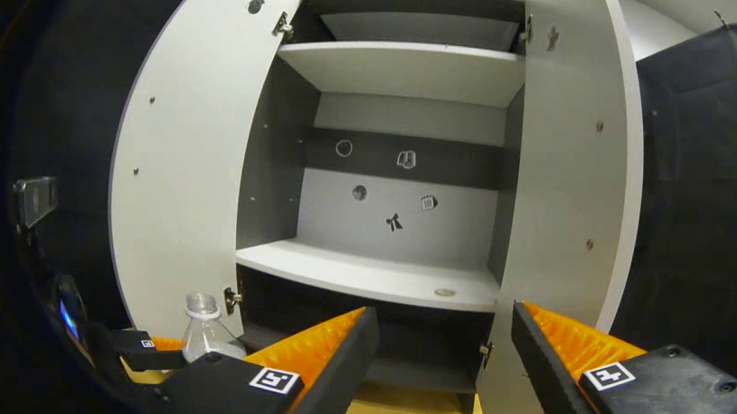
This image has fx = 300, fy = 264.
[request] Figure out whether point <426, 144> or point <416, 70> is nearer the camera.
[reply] Point <416, 70>.
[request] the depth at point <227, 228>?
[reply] About 462 mm.
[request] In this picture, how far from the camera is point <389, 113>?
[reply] About 658 mm.
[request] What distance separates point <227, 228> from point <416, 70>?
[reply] About 477 mm.
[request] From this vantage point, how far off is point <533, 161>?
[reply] About 309 mm.
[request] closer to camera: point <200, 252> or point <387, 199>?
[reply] Point <200, 252>.
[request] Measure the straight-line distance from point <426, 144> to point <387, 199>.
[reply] About 170 mm.
